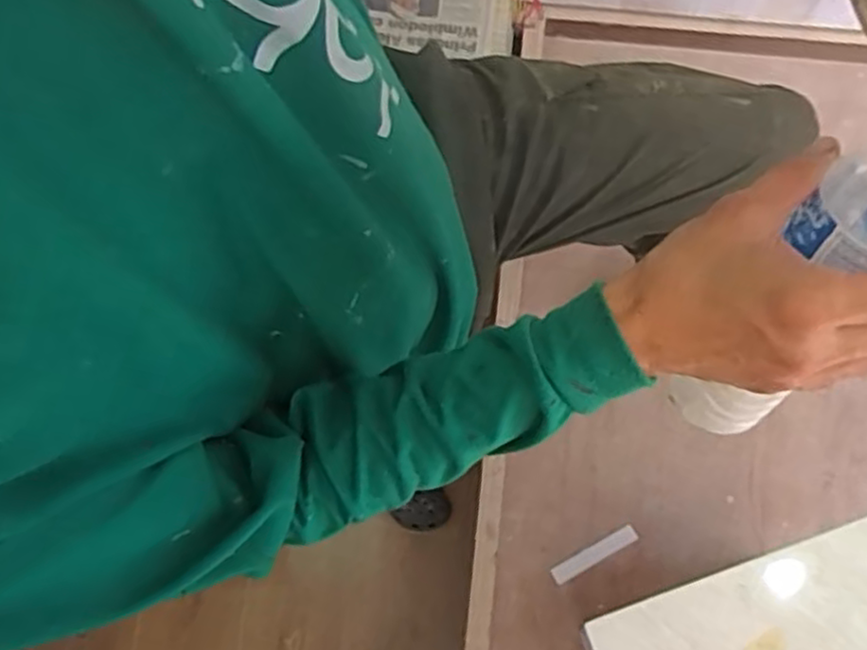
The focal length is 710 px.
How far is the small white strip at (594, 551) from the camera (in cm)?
105.8
